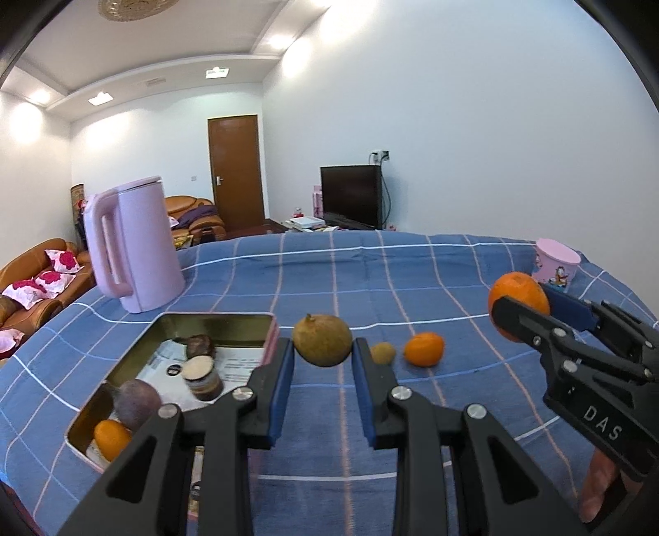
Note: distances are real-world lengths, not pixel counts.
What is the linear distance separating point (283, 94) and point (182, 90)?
1893 mm

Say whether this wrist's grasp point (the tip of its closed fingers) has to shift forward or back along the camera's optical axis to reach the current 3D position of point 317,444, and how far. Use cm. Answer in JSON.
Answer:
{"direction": "forward", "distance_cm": 2.9}

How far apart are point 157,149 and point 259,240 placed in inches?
160.87

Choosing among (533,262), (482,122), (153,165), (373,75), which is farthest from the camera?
(153,165)

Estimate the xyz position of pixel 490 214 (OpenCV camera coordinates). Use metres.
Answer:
(0.835, -0.336, 1.014)

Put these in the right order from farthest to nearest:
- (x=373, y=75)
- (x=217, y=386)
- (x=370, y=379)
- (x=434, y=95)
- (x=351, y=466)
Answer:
(x=373, y=75) → (x=434, y=95) → (x=217, y=386) → (x=351, y=466) → (x=370, y=379)

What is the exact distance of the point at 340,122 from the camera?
188.1 centimetres

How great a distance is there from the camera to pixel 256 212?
13.909ft

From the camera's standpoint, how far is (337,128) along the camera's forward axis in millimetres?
1944

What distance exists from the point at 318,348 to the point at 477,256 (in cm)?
41.5

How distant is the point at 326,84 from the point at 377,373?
261.4cm

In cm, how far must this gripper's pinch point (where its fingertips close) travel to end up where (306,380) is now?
10.9

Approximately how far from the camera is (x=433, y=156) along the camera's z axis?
1221mm

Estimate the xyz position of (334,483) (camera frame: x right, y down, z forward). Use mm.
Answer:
(8, 134, 128)

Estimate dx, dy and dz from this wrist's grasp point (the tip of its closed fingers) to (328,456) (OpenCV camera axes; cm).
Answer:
(0.5, 9.0, 1.8)

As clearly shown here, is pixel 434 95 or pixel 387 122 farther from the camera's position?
pixel 387 122

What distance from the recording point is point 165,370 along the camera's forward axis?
22.3 cm

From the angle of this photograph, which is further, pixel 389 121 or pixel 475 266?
pixel 389 121

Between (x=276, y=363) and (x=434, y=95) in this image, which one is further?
(x=434, y=95)

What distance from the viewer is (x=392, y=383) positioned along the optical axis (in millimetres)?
83

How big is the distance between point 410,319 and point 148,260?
39.8 cm

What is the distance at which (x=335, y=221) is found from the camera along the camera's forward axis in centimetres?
206.2

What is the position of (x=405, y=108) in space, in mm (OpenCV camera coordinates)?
(526, -1103, 1260)

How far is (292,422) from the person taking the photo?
17.9cm

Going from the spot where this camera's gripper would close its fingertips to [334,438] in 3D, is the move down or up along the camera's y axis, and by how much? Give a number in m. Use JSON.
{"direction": "down", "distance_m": 0.083}

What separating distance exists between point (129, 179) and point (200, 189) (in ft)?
4.219

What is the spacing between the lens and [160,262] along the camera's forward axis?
35.2 cm
